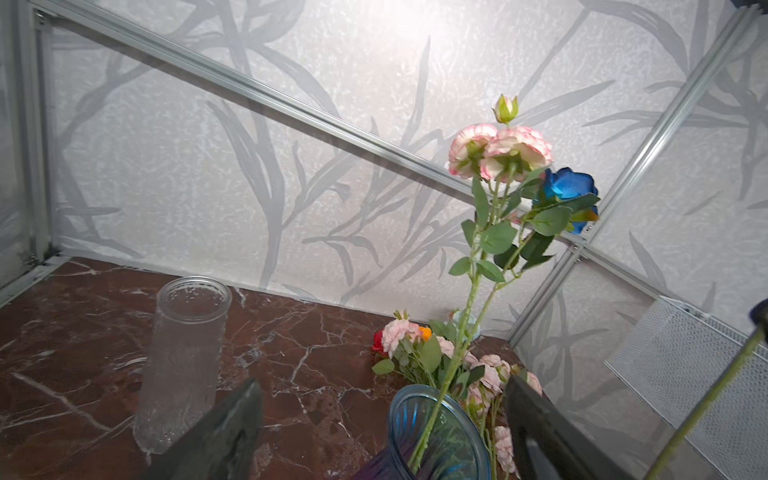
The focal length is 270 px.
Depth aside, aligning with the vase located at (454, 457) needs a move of 72 millimeters right and 208 millimeters down.
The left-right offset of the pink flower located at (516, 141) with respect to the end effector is 151 millimeters right.
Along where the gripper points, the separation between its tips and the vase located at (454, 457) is 83 millimeters.
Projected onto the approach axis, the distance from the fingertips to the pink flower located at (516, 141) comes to 248 millimeters.
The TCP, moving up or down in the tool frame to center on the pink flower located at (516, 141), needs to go 45 millimeters up.
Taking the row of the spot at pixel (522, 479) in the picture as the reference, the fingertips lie above it.
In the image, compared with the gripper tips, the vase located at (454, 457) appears lower.
